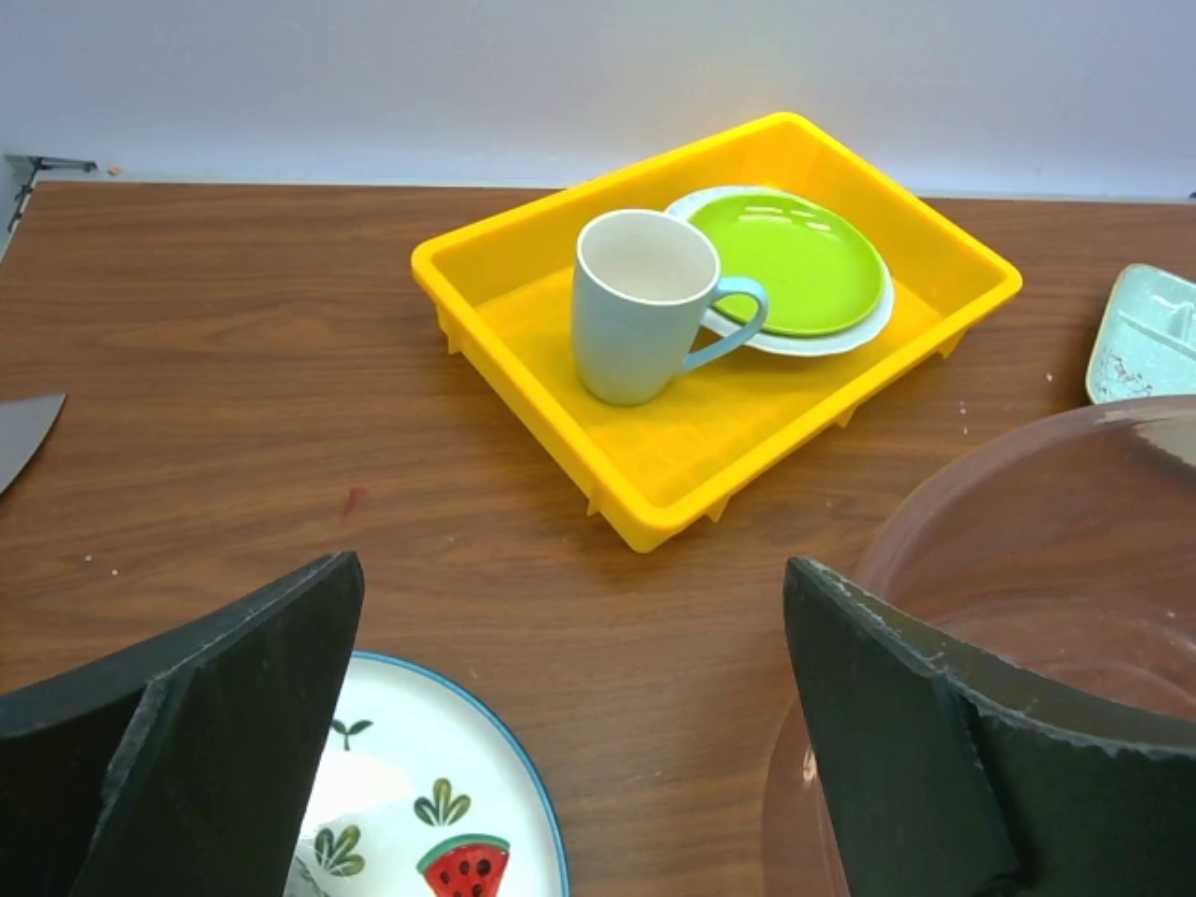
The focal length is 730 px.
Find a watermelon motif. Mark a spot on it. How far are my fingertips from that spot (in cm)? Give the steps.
Where the fingertips would meet: pixel (569, 575), depth ≈ 14.8 cm
Watermelon motif: pixel (468, 864), depth ≈ 28.6 cm
Forward = object depth − fingertip depth = 28.6 − 14.8 = 13.8 cm
Right of the fingertips ≈ -4.8 cm
Down from the fingertips ≈ 13.8 cm
Distance = √(forward² + right² + down²) = √(13.8² + (-4.8)² + 13.8²) = 20.1 cm
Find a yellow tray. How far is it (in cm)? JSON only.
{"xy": [658, 466], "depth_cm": 46.0}
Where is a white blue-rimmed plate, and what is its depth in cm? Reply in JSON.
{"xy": [430, 804], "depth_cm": 29.6}
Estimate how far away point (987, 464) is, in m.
0.29
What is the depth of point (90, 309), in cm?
47.2
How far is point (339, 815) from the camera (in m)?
0.29
